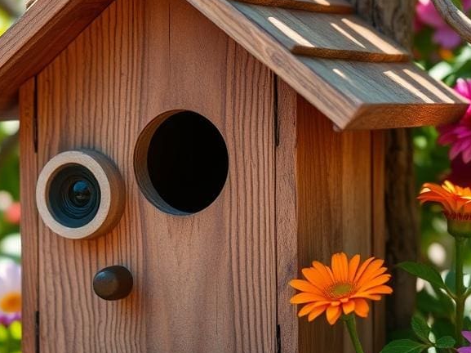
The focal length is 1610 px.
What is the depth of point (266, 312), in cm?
74.5
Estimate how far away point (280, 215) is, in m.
0.741
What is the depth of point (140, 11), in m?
0.783
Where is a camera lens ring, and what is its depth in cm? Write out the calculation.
Location: (80, 194)
Opposite edges: (77, 239), (82, 149)
Apparent span = √((82 - 77)² + (239 - 149)²) = 90 px
Real span ≈ 4.4 cm
Distance from the camera = focal length · real span / apparent span = 1610 · 4.4 / 90 = 78.7 cm
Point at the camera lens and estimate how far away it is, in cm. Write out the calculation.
Location: (73, 196)
Opposite edges: (73, 228), (74, 164)
Apparent span = √((74 - 73)² + (228 - 164)²) = 64 px
Real span ≈ 3.2 cm
Distance from the camera = focal length · real span / apparent span = 1610 · 3.2 / 64 = 80.5 cm
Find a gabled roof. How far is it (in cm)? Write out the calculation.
Location: (235, 7)
Opposite edges: (23, 15), (464, 101)
Apparent span = √((464 - 23)² + (101 - 15)²) = 449 px
Real span ≈ 21.3 cm
Distance from the camera = focal length · real span / apparent span = 1610 · 21.3 / 449 = 76.4 cm
